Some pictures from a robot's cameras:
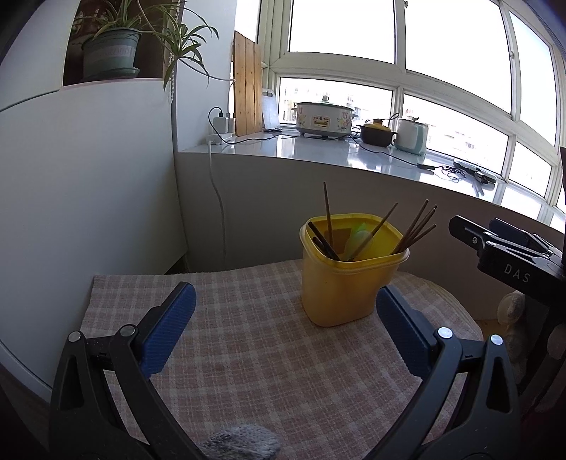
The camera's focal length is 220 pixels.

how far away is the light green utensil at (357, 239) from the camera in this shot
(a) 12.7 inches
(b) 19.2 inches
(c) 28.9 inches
(a) 12.7 inches

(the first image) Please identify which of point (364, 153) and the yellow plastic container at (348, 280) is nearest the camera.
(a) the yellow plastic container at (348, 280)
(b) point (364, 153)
(a) the yellow plastic container at (348, 280)

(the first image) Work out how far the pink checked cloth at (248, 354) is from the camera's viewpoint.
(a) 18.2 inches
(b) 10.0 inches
(b) 10.0 inches

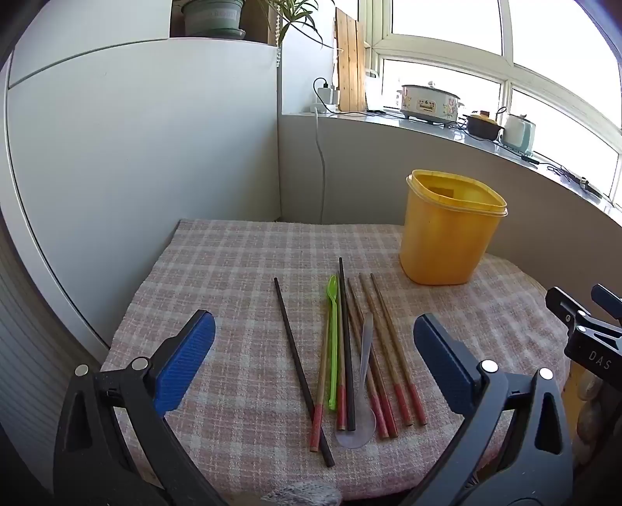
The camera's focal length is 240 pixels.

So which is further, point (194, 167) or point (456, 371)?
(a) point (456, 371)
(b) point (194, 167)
(b) point (194, 167)

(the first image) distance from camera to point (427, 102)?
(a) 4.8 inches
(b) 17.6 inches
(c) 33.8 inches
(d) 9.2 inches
(c) 33.8 inches

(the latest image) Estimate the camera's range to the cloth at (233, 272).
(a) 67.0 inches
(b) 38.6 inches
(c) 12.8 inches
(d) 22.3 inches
(c) 12.8 inches

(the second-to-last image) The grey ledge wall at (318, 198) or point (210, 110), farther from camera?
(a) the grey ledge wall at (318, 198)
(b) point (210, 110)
(b) point (210, 110)

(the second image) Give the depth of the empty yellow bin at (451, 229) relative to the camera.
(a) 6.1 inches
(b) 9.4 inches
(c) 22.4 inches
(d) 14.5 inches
(b) 9.4 inches

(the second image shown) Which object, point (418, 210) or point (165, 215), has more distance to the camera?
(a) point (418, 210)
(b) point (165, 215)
(b) point (165, 215)

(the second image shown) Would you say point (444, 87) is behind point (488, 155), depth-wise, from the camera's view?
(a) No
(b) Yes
(b) Yes

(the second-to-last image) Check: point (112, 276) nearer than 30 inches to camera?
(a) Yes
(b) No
(a) Yes

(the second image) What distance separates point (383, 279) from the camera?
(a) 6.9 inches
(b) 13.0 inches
(b) 13.0 inches

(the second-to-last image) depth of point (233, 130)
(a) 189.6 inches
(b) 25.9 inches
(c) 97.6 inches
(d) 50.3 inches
(b) 25.9 inches

